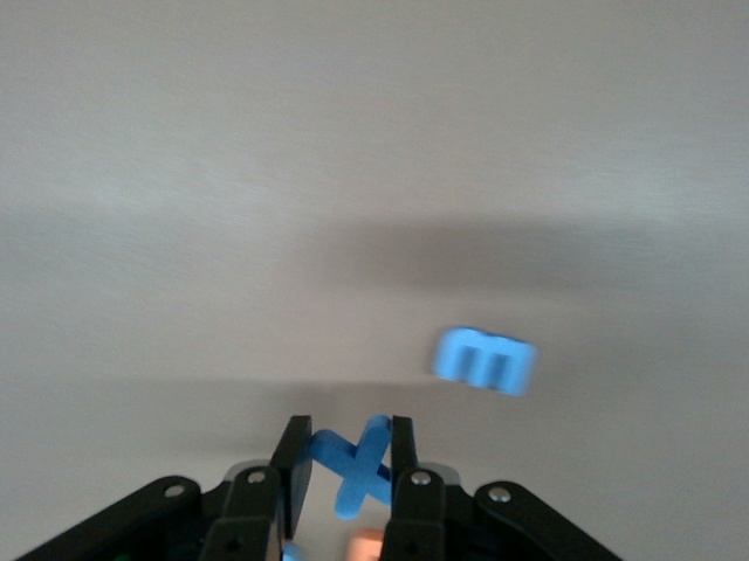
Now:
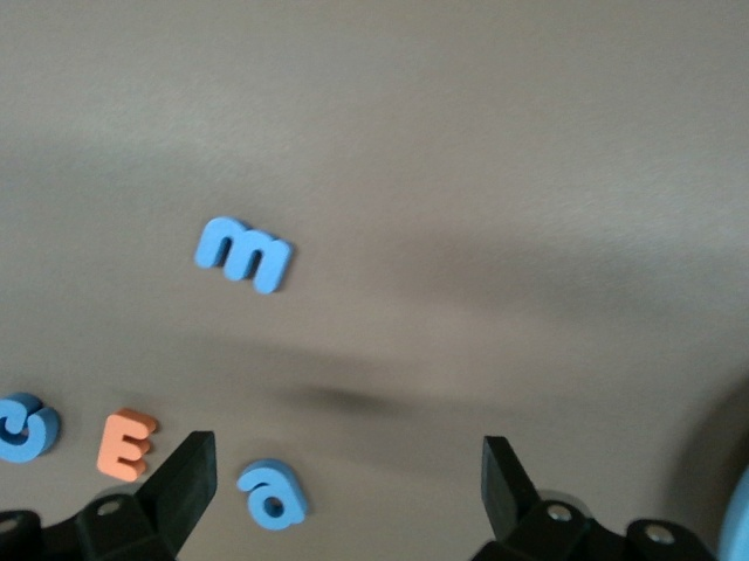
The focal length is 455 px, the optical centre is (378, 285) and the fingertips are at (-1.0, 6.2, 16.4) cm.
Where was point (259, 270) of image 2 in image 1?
[506, 374]
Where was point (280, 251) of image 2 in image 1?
[525, 354]
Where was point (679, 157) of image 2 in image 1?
out of view
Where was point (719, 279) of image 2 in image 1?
out of view
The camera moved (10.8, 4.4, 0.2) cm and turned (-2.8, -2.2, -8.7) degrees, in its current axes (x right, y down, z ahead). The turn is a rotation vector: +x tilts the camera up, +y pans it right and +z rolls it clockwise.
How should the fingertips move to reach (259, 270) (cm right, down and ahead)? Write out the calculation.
Match in image 1: (506, 374)
Lens distortion: small
With the camera's turn undone = (506, 374) rotated by (2.8, 2.2, 8.7) degrees = (510, 372)
Parallax in x = 510 - 259 = 251 px
Pixels from centre = 510 - 378 = 132 px
Depth = (focal length * move right - pixels from centre * move ahead) / parallax = (455 * 10.8 - 132 * 0.2) / 251 = (4914 - 26.4) / 251 = 4887.6 / 251 = 19.5 cm
Right of the camera = (x - centre x) * depth / focal length = (259 - 378) * 19.5 / 455 = -5.1 cm
Down from the camera = (y - centre y) * depth / focal length = (270 - 285) * 19.5 / 455 = -0.6 cm
Offset = (right, down, depth) - fingertips = (-5.1, -0.6, 19.5) - (-1.0, 6.2, 16.4) = (-4.1, -6.8, 3.1) cm
Between the fingers? no
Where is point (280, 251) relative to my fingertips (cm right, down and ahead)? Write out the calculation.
Match in image 1: (525, 354)
Lens distortion: small
With the camera's turn undone = (525, 354) rotated by (2.8, 2.2, 8.7) degrees = (533, 355)
Parallax in x = 533 - 280 = 253 px
Pixels from centre = 533 - 378 = 155 px
Depth = (focal length * move right - pixels from centre * move ahead) / parallax = (455 * 10.8 - 155 * 0.2) / 253 = (4914 - 31) / 253 = 4883 / 253 = 19.3 cm
Right of the camera = (x - centre x) * depth / focal length = (280 - 378) * 19.3 / 455 = -4.2 cm
Down from the camera = (y - centre y) * depth / focal length = (251 - 285) * 19.3 / 455 = -1.4 cm
Offset = (right, down, depth) - fingertips = (-4.2, -1.4, 19.3) - (-1.0, 6.2, 16.4) = (-3.2, -7.6, 2.9) cm
Between the fingers? no
